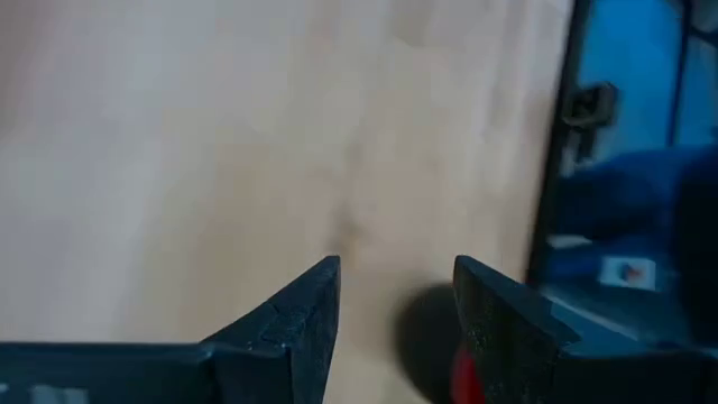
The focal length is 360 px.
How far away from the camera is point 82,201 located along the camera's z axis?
25.5 centimetres

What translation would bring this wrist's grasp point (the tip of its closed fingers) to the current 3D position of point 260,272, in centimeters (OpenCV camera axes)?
(-9.4, 3.6, 19.1)

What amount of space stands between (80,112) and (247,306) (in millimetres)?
188

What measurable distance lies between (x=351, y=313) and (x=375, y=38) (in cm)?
26.1

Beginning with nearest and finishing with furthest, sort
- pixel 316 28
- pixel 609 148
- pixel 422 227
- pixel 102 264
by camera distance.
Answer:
pixel 102 264
pixel 316 28
pixel 422 227
pixel 609 148

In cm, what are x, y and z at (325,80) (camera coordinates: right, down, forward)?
(-3.3, -11.4, 32.9)

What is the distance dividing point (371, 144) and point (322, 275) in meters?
0.266

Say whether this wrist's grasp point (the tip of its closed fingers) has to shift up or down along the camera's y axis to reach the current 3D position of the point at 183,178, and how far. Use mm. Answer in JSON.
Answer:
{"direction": "up", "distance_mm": 40}

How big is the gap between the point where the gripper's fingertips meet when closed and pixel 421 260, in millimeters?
258

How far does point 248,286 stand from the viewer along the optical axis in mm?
297

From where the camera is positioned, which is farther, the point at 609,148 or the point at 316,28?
the point at 609,148

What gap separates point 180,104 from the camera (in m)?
0.282

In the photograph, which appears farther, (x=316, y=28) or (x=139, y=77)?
(x=316, y=28)

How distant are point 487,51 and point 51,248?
0.436 metres

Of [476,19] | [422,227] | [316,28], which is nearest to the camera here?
[316,28]

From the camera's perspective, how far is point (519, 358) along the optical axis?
0.069 meters

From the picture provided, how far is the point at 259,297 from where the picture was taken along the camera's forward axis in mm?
300

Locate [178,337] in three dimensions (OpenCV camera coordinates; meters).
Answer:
(-0.140, 0.101, 0.276)

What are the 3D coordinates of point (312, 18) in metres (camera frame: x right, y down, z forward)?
(-0.045, -0.169, 0.326)

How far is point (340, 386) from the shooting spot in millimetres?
324

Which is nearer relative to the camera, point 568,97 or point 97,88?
point 97,88

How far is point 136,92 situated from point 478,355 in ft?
0.971

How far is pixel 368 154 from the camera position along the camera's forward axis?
1.122ft

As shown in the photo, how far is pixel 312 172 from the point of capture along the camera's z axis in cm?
32.0

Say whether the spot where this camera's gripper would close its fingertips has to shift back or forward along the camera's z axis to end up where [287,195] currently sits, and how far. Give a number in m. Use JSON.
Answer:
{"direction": "forward", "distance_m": 0.202}

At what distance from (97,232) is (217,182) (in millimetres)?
89

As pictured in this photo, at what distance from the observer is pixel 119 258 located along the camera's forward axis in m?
0.263
